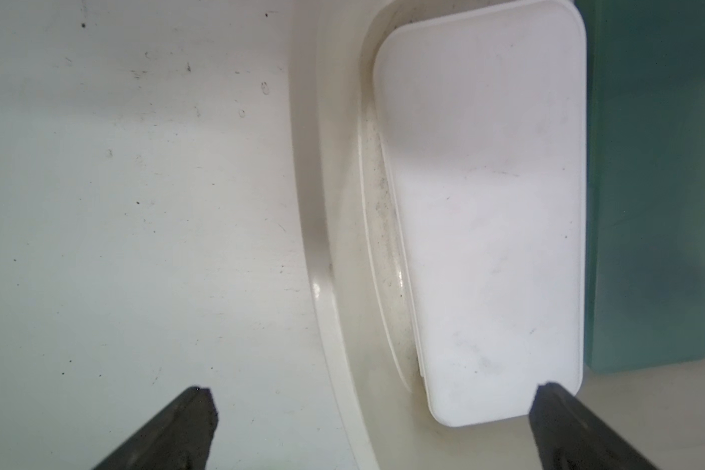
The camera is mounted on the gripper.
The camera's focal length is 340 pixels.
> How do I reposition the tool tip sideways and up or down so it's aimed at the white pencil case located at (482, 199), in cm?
right by 4.9 centimeters; up by 2.1 centimeters
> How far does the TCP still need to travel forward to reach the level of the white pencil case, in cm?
about 8.0 centimeters
